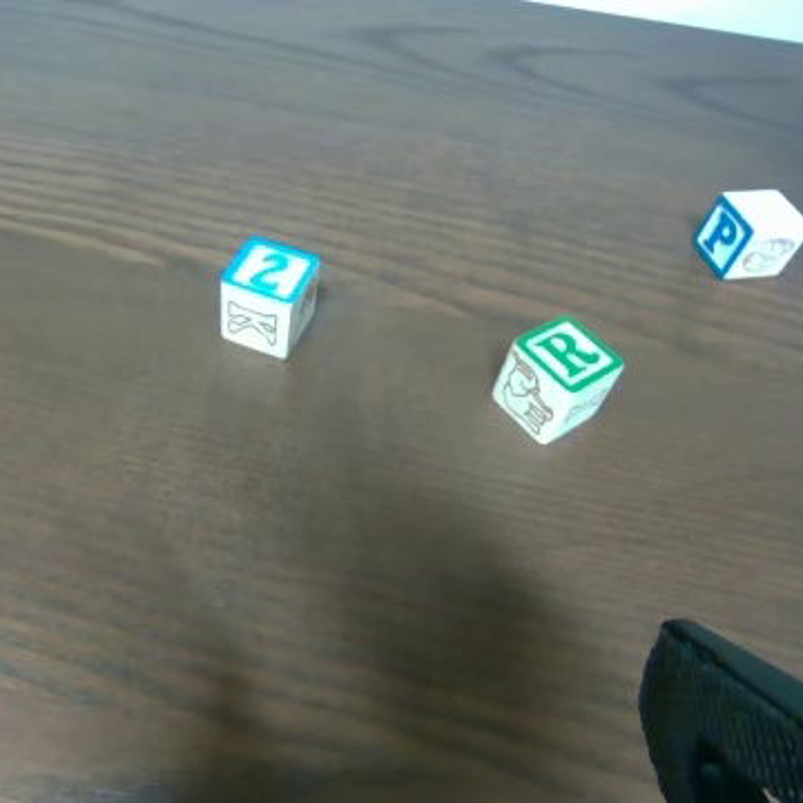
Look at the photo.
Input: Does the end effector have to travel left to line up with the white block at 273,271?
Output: yes
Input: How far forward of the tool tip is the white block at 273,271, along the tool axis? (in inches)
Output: 7.4 inches
